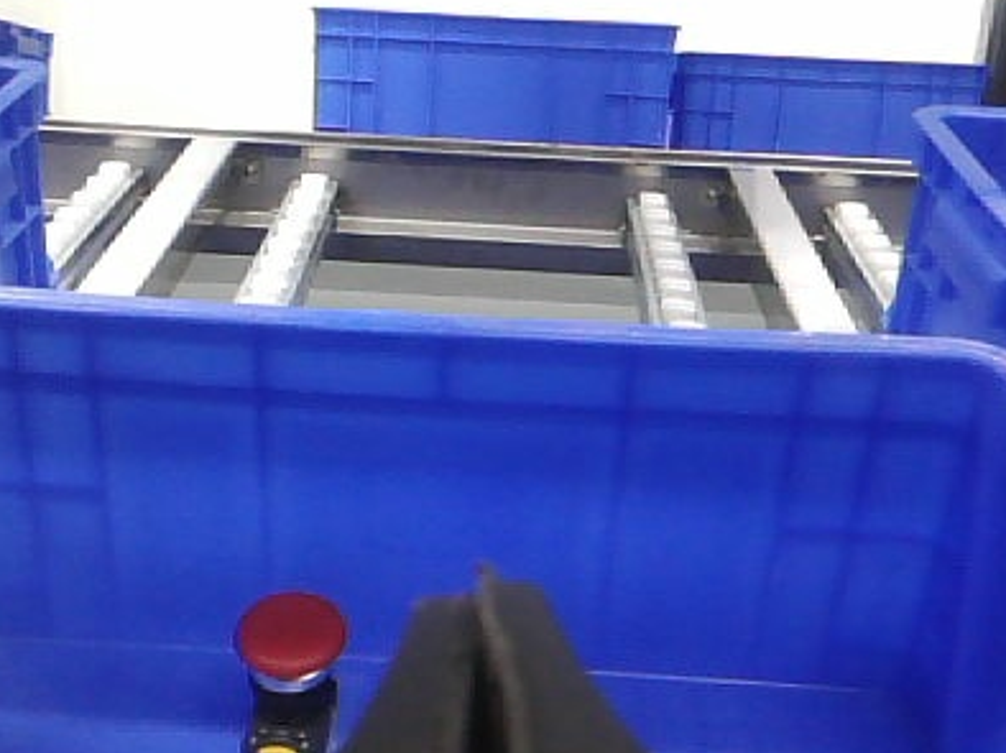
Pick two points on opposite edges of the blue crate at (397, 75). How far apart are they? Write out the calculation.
True size ~ 35.8 cm
Opposite edges: (317, 69), (669, 87)
Apparent size = sqrt((669 - 317)**2 + (87 - 69)**2) = 352 px
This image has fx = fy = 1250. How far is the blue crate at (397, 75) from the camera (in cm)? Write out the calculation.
Depth = focal length * true size / apparent size = 1250 * 35.8 / 352 = 127.1 cm
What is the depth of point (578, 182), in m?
1.02
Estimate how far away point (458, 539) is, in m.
0.48
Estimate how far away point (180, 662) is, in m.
0.51
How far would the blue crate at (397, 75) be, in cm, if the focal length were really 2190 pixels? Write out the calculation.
Depth = focal length * true size / apparent size = 2190 * 35.8 / 352 = 222.7 cm
